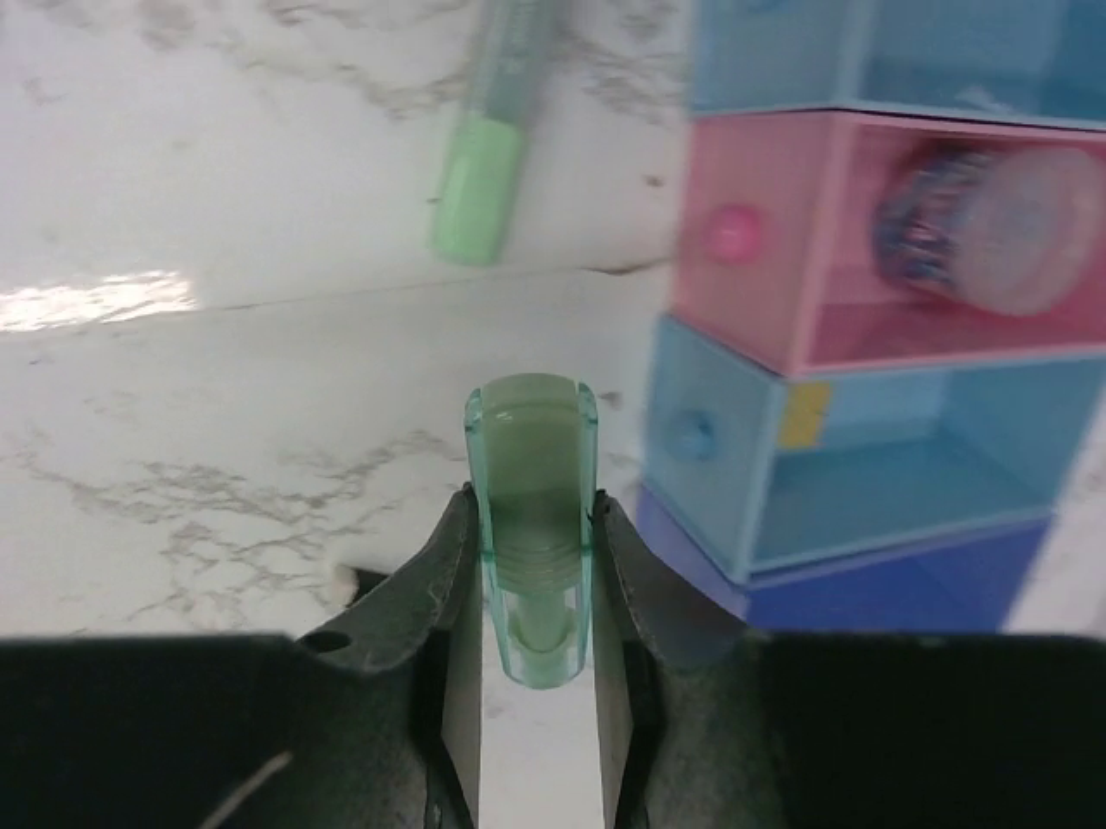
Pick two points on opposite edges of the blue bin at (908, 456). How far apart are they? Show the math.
Actual size ≈ 17.8 cm
Edges: (646, 445), (1062, 483)
Apparent size = √((1062 − 646)² + (483 − 445)²) = 418 px
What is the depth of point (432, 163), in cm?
21.6
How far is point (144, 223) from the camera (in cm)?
19.5
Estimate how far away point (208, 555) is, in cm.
24.3
